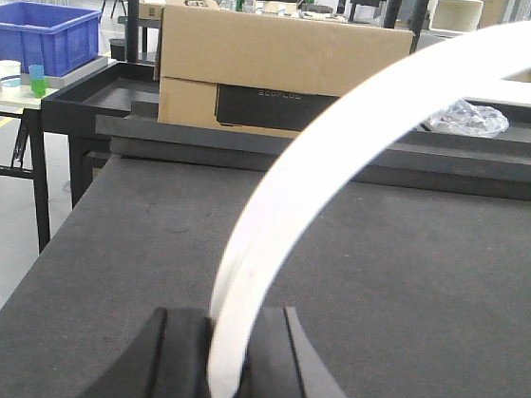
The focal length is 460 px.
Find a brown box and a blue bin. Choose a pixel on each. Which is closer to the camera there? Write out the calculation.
Brown box: at (293, 62), depth: about 88.8 cm
Blue bin: at (52, 36), depth: about 145.7 cm
Compare the depths: 88.8 < 145.7
Closer: brown box
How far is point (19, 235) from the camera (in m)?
2.01
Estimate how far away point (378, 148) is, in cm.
8.7
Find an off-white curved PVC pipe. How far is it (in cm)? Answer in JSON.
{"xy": [352, 131], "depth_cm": 8.7}
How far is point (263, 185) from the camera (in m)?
0.09
